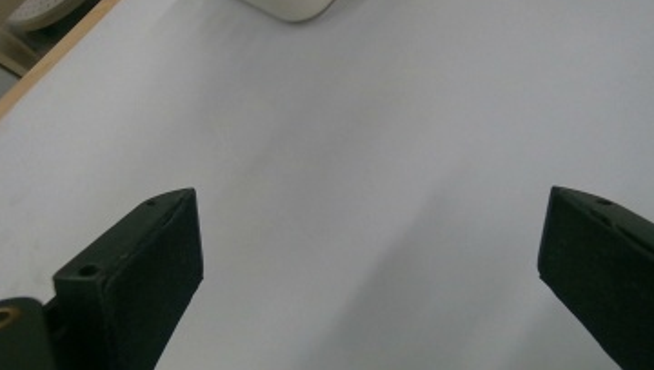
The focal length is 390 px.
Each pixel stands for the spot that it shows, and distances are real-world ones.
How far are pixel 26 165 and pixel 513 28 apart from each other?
315 mm

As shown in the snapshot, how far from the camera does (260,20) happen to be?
25.0 centimetres

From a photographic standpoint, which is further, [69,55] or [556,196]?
[69,55]

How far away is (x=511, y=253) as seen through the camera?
0.148m

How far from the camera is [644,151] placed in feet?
0.485

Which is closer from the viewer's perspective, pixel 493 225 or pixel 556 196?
pixel 556 196

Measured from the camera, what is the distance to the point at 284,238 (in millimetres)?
182

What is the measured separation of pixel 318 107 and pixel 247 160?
46mm

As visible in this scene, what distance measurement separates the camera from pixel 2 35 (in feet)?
4.283

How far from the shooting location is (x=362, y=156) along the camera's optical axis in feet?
0.610

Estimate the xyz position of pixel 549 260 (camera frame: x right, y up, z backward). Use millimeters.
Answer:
(52, -18, -93)

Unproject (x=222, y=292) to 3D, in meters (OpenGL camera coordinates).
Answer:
(-0.048, -0.050, -0.181)

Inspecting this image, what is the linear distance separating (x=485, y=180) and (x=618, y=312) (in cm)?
9.3

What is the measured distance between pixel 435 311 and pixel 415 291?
0.034 ft

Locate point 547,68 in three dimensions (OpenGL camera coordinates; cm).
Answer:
(9.8, 5.2, -17.4)

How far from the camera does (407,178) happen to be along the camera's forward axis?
174 millimetres

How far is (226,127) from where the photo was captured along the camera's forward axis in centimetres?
22.2

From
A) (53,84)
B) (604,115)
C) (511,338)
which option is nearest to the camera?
(511,338)

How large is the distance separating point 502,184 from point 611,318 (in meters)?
0.089

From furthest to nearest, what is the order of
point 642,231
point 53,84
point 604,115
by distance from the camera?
point 53,84, point 604,115, point 642,231

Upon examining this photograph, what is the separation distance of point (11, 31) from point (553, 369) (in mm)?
1988

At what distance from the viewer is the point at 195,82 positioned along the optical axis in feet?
0.810

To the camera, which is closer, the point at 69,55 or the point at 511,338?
the point at 511,338
